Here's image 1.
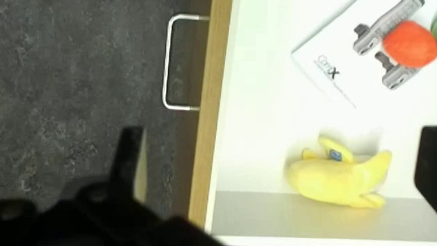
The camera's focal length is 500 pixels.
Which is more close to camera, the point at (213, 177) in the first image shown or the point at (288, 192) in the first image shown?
The point at (213, 177) in the first image shown
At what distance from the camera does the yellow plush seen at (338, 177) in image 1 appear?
Roughly 23.9 inches
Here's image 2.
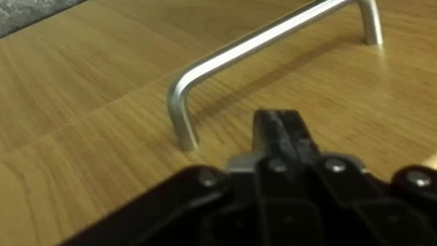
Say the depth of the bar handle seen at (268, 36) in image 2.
Roughly 8.7 inches
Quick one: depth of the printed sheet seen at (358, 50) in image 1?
Roughly 23.4 inches
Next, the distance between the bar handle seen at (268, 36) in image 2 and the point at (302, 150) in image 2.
Roughly 3.6 inches
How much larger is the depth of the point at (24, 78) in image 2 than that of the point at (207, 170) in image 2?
Roughly 17.2 inches
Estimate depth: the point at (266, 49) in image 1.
Roughly 22.9 inches
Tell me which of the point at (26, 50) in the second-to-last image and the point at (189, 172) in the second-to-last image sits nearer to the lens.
The point at (189, 172) in the second-to-last image
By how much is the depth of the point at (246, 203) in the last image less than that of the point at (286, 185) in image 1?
20.8 inches
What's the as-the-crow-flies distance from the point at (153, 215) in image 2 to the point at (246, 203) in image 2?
Roughly 1.1 inches
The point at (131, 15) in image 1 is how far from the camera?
Roughly 49.0 inches
